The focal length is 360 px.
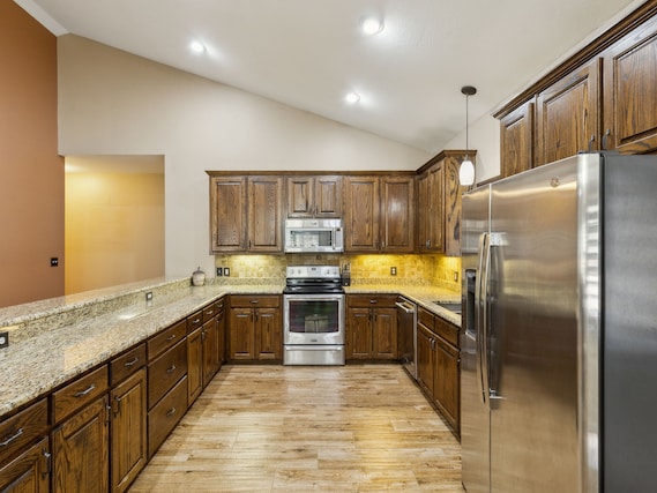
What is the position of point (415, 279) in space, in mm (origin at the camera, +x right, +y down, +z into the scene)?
(1169, 455, 4944)

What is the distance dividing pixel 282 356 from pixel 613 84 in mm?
3767

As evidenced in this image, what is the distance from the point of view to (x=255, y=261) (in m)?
4.85

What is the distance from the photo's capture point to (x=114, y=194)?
5.90 metres

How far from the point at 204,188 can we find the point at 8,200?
2.17m

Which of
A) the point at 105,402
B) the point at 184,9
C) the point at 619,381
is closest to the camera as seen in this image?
the point at 619,381

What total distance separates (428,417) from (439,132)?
3028mm

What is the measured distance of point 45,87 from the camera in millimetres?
4415

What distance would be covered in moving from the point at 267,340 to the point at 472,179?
281cm

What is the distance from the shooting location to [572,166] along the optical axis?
125 cm

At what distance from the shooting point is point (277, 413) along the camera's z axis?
305 centimetres

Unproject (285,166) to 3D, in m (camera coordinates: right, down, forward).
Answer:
(-0.58, -1.07, 4.81)

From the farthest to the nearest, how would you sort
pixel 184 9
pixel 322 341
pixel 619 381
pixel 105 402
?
pixel 322 341 → pixel 184 9 → pixel 105 402 → pixel 619 381

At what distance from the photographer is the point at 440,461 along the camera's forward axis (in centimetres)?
246

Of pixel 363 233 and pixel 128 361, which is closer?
pixel 128 361

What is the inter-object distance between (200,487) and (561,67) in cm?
298

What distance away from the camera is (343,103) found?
418 cm

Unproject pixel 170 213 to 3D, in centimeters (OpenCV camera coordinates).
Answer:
(-214, -45, 477)

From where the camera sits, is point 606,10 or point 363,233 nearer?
point 606,10

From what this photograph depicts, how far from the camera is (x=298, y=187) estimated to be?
4.51m

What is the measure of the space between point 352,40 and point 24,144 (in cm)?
406

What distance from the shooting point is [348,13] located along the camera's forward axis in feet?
8.31

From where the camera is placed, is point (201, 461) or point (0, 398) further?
point (201, 461)
